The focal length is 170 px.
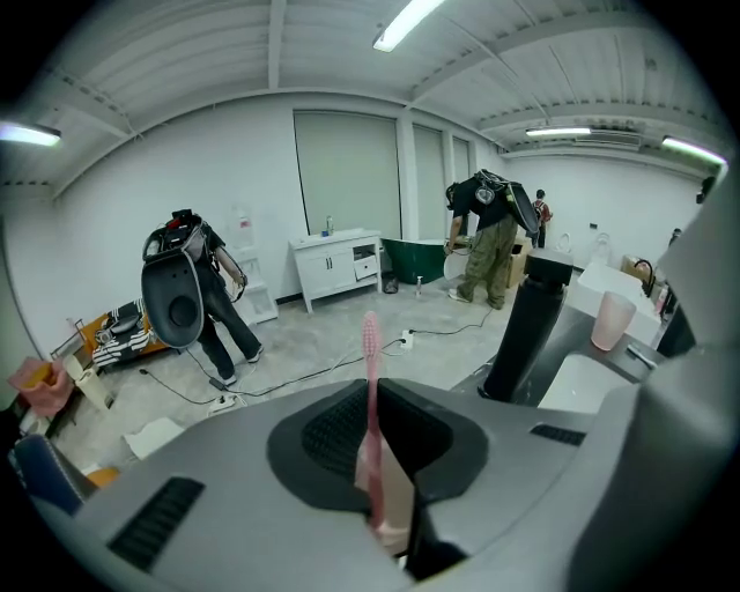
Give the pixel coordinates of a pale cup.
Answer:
[612,323]

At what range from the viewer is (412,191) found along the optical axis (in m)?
2.490

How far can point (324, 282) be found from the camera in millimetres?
1919

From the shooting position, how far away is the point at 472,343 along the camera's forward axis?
129.2 centimetres

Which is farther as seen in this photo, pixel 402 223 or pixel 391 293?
pixel 402 223

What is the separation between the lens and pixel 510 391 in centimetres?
15.6

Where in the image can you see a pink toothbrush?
(371,346)

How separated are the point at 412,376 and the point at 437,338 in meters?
0.469

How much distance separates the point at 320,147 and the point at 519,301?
269.6 cm

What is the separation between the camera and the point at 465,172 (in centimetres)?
294.5

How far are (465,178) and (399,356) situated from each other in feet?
12.618

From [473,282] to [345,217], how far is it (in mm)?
1858

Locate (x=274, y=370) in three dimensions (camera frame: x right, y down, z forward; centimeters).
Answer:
(-73.3, 58.5, 120.0)

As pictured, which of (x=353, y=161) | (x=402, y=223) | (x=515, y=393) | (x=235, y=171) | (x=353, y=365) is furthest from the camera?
(x=402, y=223)

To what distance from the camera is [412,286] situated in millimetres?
2395

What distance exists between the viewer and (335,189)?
7.000 ft

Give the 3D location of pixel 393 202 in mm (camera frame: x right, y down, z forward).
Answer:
(400, -1498, 2602)

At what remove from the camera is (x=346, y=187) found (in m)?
2.189

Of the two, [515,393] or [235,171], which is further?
[235,171]
